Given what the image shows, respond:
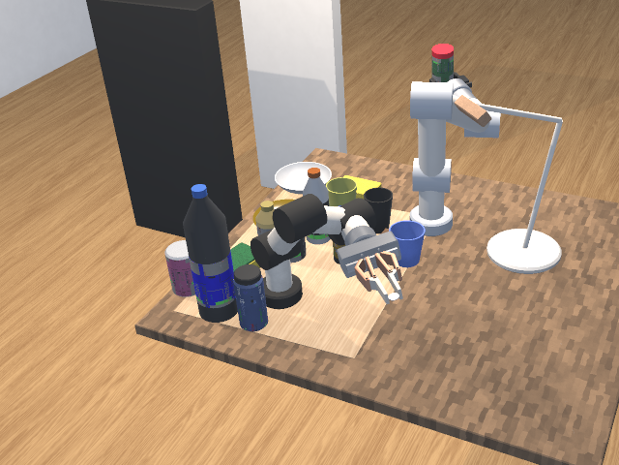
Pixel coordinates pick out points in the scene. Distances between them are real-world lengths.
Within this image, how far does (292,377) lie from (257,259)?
27.4 cm

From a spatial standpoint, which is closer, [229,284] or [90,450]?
[229,284]

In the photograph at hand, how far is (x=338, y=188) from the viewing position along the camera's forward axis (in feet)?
6.581

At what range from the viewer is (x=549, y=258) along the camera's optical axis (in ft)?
5.913

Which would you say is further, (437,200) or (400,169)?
(400,169)

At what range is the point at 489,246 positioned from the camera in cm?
185.5

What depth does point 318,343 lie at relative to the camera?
64.62 inches

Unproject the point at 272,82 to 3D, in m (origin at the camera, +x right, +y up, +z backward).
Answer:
(-0.157, 0.628, -3.352)

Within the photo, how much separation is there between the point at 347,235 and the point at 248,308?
264 millimetres

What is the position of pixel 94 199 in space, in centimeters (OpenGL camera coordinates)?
(-100.0, 15.5, -370.3)

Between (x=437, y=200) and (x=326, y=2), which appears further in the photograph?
(x=326, y=2)

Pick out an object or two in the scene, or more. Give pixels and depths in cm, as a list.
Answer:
- can [180,269]: 175.3 cm
- jar [250,297]: 162.8 cm

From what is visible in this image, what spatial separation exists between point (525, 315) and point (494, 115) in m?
0.563

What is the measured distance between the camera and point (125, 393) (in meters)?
2.628

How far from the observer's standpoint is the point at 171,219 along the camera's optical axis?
3.353 m

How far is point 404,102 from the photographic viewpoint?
4.351 meters

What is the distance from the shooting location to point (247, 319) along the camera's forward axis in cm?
166.1

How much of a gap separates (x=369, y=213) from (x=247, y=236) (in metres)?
0.462
